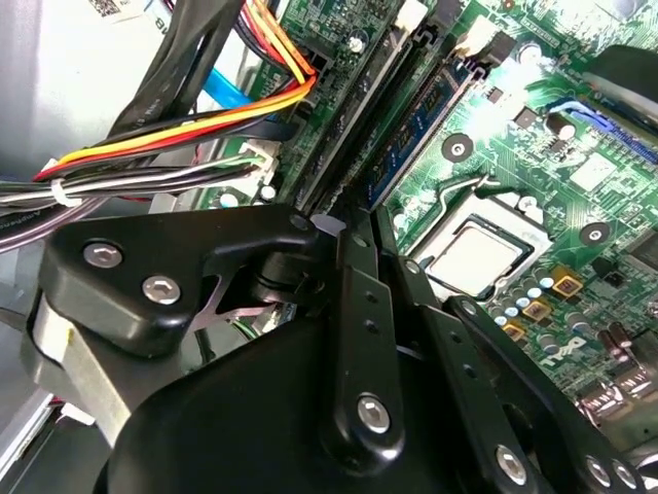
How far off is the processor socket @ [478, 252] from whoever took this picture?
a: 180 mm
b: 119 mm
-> a: 180 mm
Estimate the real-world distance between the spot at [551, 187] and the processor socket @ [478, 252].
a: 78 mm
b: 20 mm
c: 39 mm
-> c: 39 mm
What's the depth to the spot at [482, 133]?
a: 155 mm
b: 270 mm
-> a: 155 mm
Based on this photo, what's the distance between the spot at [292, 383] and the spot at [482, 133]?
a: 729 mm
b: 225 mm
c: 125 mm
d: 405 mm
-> c: 125 mm
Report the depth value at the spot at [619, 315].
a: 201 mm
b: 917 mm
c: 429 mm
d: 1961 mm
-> a: 201 mm
